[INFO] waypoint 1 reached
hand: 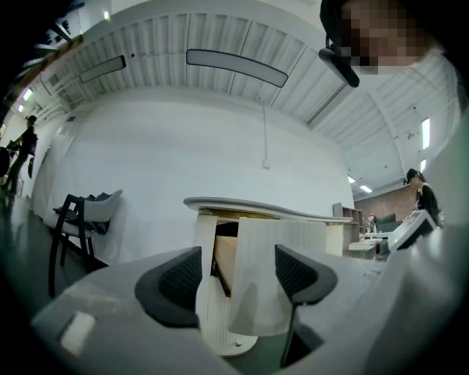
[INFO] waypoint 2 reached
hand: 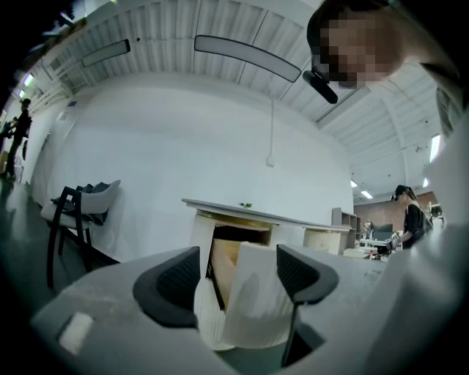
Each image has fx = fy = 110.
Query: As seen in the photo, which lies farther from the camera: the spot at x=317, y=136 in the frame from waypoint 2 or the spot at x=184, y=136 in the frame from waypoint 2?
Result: The spot at x=317, y=136 in the frame from waypoint 2.
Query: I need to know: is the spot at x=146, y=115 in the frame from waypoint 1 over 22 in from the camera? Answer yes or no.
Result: Yes.
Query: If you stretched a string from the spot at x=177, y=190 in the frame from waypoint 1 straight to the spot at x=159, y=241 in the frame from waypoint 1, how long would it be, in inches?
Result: 16.3 in.
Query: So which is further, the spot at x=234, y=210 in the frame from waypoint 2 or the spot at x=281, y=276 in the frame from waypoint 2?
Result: The spot at x=234, y=210 in the frame from waypoint 2.
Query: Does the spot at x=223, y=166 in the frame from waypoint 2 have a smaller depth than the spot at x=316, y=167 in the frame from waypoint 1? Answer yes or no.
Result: Yes.
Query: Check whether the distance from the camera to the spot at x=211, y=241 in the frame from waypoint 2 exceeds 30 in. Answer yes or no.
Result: No.
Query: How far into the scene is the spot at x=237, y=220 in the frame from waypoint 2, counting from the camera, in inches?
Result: 13.5 in.
